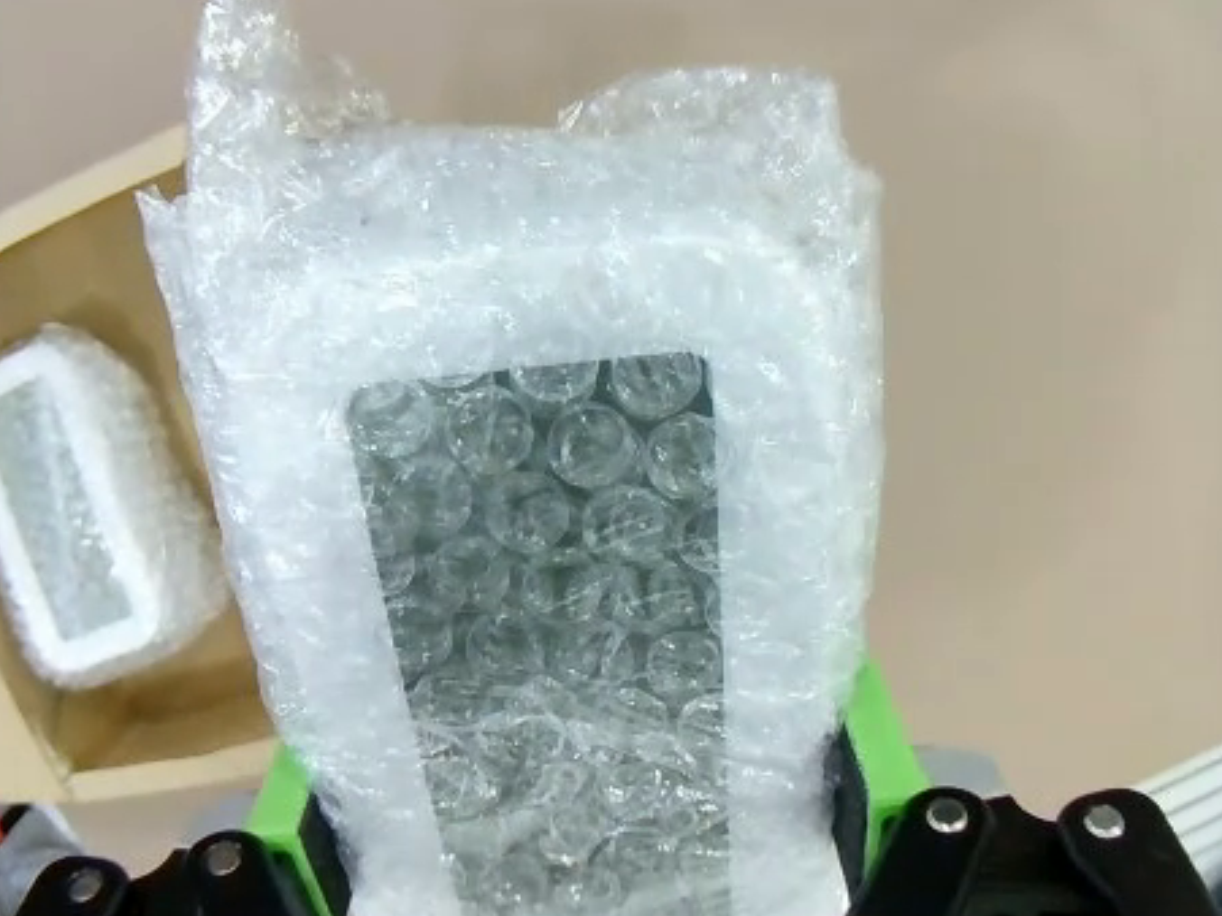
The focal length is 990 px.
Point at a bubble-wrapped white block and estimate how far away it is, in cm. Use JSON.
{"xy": [532, 391], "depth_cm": 10.3}
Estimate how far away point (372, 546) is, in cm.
10.9
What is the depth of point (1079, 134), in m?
0.386
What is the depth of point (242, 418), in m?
0.103
